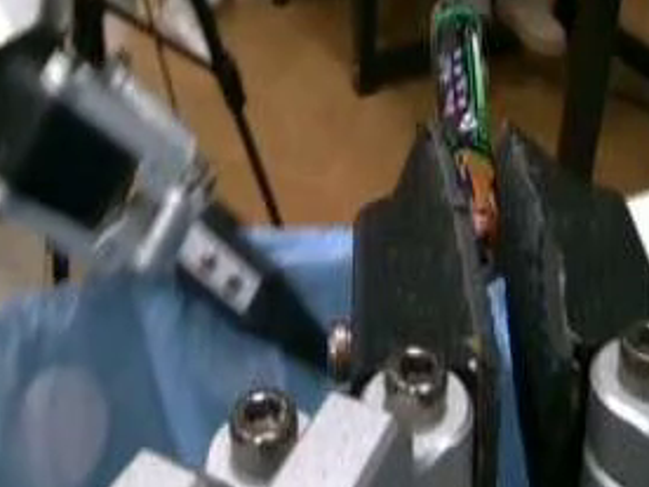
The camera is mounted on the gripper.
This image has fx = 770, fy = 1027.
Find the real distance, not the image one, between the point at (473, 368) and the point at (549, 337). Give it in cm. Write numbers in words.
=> one centimetre
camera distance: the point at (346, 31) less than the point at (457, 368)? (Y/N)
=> N
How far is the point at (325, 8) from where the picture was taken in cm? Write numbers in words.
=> two hundred fifty-one centimetres
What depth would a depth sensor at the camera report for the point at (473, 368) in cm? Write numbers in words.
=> nine centimetres
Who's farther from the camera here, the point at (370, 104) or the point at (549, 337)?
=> the point at (370, 104)
